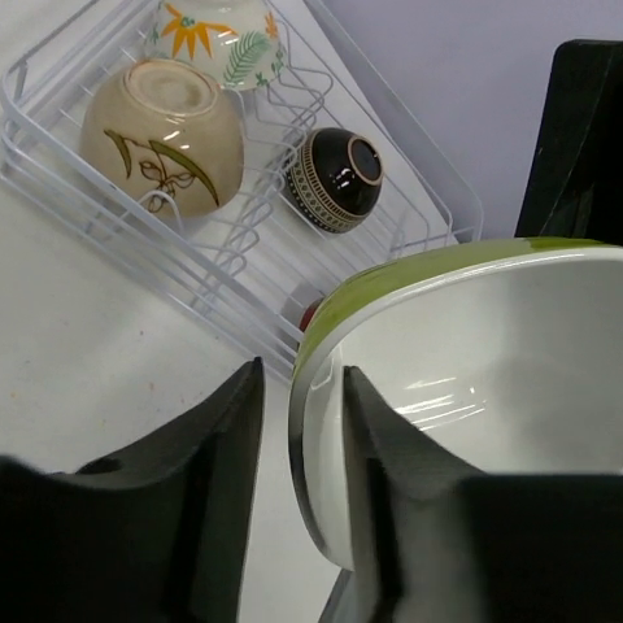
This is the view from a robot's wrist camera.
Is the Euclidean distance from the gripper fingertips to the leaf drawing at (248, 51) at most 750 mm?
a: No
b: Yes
b: Yes
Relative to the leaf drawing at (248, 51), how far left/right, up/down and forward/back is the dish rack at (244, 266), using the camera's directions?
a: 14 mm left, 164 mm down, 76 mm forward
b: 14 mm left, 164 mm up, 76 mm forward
a: 14 mm left, 164 mm down, 76 mm forward
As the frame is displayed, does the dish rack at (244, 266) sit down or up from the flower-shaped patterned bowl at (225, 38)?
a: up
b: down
b: down
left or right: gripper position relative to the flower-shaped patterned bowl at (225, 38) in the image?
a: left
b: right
b: right
